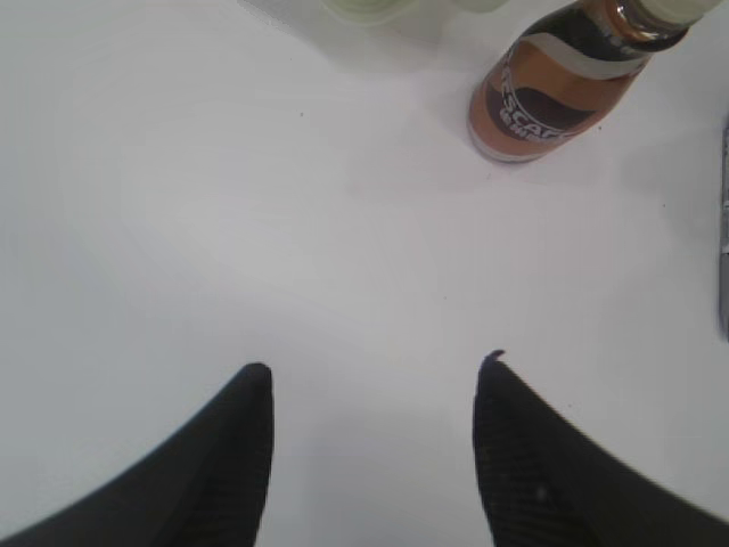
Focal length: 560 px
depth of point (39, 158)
30.1 cm
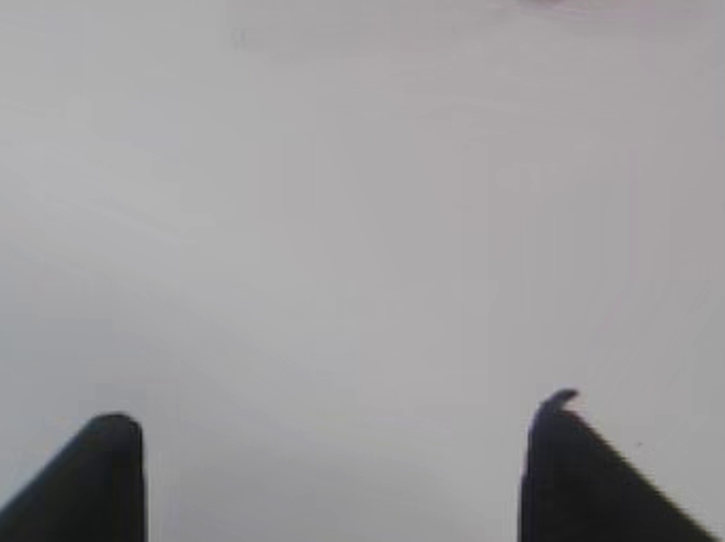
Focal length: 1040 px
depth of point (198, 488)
30.7 cm
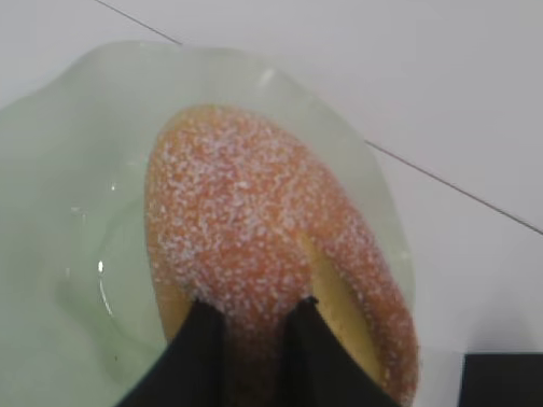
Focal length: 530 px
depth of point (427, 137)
38.6 cm
